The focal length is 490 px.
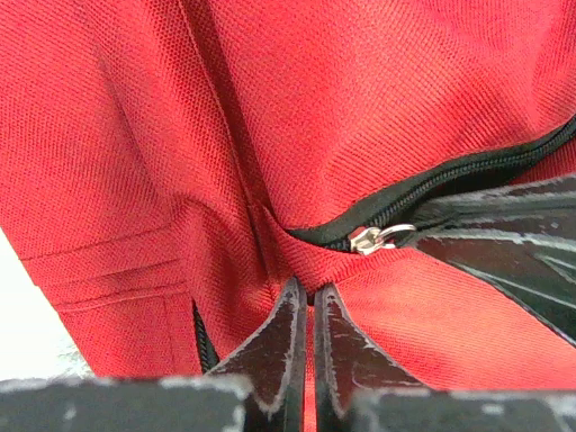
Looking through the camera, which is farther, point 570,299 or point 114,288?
point 114,288

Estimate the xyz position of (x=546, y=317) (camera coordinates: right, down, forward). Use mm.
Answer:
(78, 31, 142)

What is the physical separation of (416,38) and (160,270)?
108 mm

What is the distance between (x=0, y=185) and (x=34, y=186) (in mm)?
10

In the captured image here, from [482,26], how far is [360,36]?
1.63 inches

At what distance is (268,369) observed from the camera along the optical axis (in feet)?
0.268

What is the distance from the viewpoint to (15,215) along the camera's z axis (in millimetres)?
161

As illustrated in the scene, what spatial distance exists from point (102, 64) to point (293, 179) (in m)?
0.068

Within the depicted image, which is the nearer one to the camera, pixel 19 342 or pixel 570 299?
pixel 570 299

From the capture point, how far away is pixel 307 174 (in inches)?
4.98

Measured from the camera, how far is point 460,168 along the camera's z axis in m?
0.143

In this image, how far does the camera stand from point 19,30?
0.474 feet

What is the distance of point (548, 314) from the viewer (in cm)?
14.2

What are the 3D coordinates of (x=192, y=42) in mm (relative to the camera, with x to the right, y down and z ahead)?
(-25, -46, 131)

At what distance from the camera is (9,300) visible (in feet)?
0.622

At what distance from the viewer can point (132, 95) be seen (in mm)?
133

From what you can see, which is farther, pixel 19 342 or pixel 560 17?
pixel 19 342
